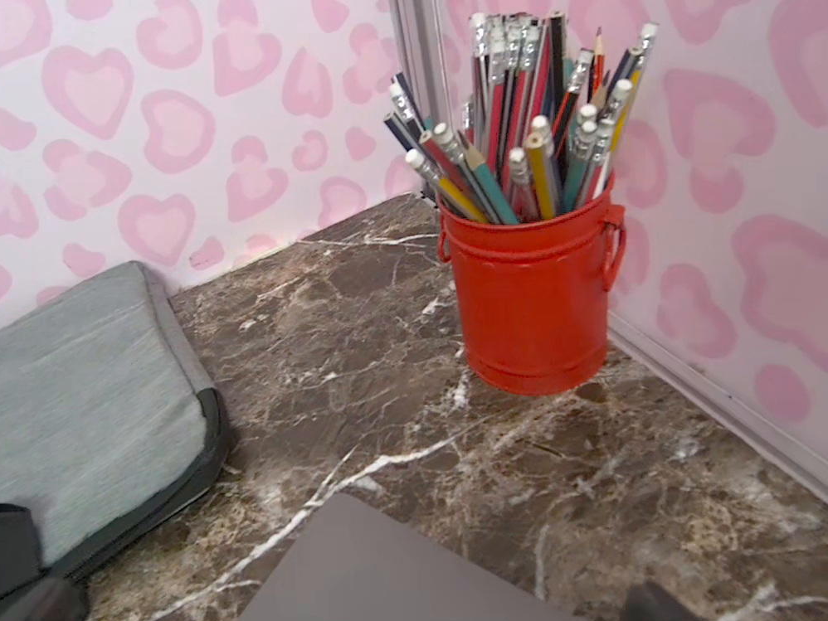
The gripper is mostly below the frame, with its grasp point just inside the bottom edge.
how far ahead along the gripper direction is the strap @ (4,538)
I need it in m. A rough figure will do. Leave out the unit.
0.16
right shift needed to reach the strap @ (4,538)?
no
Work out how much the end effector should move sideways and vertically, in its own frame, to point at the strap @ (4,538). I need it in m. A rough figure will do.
left by 0.19, then down by 0.17
